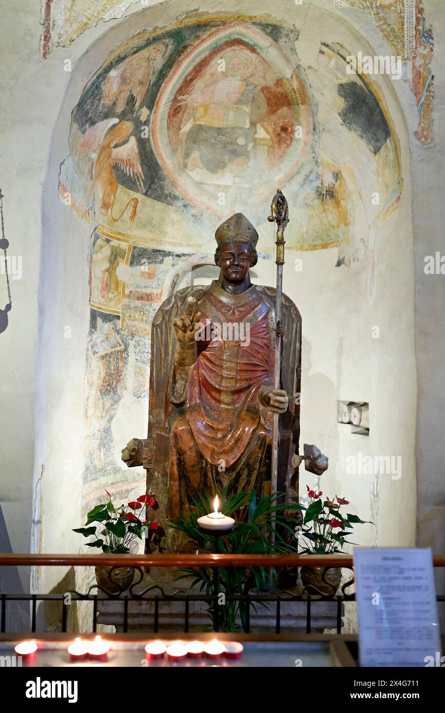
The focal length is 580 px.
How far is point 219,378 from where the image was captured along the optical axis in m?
5.04

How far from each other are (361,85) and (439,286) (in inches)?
96.6

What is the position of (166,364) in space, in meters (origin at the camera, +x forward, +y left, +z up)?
(5.38, 0.52, -0.08)

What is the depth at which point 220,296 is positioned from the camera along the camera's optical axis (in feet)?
17.3

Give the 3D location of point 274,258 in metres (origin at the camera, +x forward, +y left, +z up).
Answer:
(8.24, -0.75, 1.40)

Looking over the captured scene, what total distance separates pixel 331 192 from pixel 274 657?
6.24m

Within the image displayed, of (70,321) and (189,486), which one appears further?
(70,321)

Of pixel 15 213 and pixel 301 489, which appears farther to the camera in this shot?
pixel 301 489

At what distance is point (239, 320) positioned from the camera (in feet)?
17.0

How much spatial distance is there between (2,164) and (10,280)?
1014 millimetres

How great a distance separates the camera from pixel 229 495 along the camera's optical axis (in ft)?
15.8

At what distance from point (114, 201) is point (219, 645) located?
19.7 ft

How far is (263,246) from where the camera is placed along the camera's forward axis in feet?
26.4

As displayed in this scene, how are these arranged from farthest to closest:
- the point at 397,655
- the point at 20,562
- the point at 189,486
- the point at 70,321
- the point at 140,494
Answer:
the point at 140,494
the point at 70,321
the point at 189,486
the point at 20,562
the point at 397,655

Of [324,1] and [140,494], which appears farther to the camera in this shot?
[140,494]

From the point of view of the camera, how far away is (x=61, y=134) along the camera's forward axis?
17.5 feet

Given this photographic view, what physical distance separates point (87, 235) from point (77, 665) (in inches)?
210

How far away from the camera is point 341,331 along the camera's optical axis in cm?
757

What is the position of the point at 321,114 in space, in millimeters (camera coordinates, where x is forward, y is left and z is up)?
(6914, -1187, 2906)

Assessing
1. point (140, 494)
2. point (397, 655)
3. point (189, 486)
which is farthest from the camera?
point (140, 494)

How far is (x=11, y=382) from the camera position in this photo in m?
4.85

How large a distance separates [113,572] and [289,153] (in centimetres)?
556

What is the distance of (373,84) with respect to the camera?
229 inches
